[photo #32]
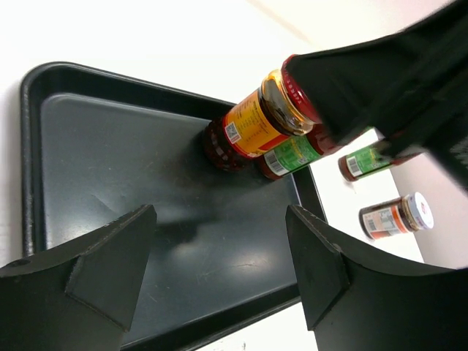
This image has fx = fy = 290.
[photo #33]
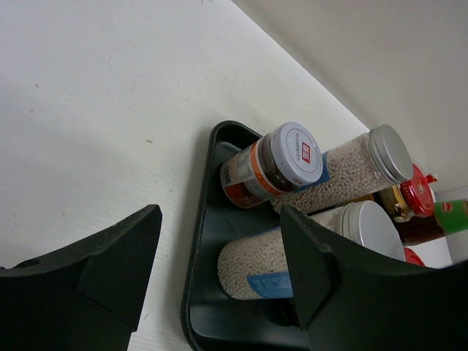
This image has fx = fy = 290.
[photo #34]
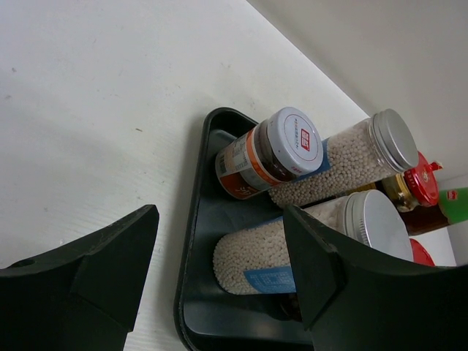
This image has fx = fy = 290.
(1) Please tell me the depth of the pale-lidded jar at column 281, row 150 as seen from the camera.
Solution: 231 mm
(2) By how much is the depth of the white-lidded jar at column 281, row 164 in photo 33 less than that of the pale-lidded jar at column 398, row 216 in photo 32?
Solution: 209 mm
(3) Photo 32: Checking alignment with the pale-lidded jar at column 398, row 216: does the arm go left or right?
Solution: Right
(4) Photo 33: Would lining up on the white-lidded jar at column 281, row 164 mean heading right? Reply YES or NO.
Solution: YES
